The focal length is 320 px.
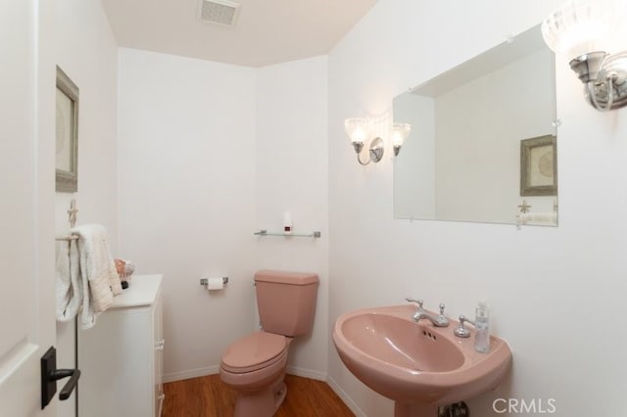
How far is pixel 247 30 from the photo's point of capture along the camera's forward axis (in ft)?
6.98

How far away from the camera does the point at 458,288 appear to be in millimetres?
1300

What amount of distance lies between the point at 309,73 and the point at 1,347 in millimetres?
2427

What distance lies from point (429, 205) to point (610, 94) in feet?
2.54

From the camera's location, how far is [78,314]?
1.30 m

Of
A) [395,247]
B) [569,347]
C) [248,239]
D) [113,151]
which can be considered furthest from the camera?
[248,239]

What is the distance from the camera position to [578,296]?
91 cm

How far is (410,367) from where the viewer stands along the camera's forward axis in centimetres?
130

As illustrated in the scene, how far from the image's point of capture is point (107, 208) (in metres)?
2.00

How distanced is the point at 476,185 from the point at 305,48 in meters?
1.71

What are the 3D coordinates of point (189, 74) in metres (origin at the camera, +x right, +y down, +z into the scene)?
(-0.96, -1.04, 2.49)

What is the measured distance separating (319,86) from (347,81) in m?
0.37

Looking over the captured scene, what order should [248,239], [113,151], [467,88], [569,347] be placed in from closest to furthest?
[569,347] → [467,88] → [113,151] → [248,239]

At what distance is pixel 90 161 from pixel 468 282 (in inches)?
74.5

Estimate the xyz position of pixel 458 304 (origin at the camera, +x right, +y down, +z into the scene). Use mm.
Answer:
(590, 392, 1299)

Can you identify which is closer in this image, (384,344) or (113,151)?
(384,344)

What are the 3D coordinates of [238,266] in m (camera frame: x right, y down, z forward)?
(-0.61, 0.48, 2.61)

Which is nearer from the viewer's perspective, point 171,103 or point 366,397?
point 366,397

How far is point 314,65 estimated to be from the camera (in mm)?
2512

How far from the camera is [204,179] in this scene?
8.28ft

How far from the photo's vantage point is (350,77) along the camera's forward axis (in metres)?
2.16

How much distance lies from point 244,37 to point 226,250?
62.0 inches
